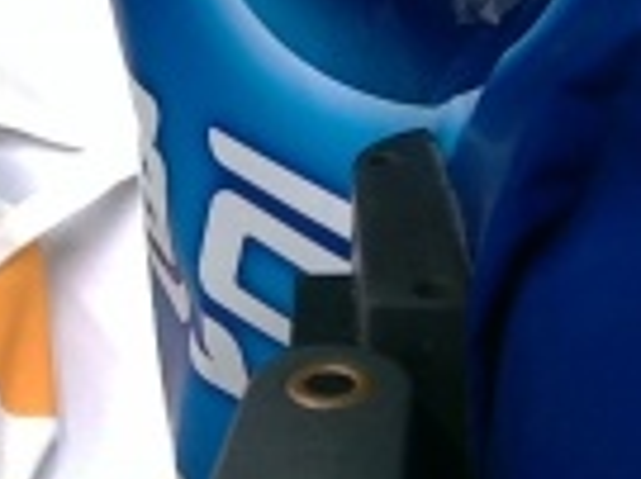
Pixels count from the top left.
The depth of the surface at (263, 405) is 7.2 cm.
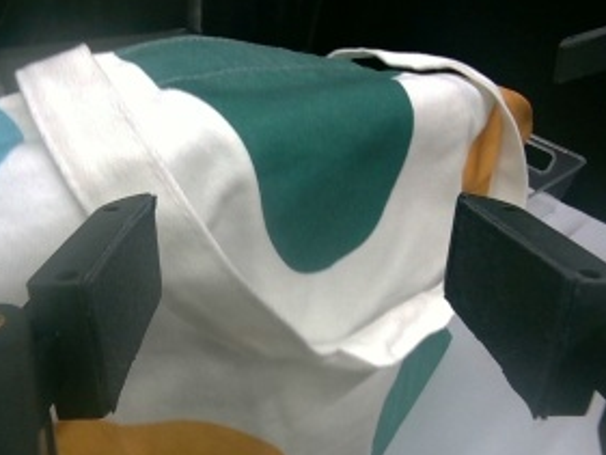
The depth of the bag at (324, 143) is 17.4 cm.
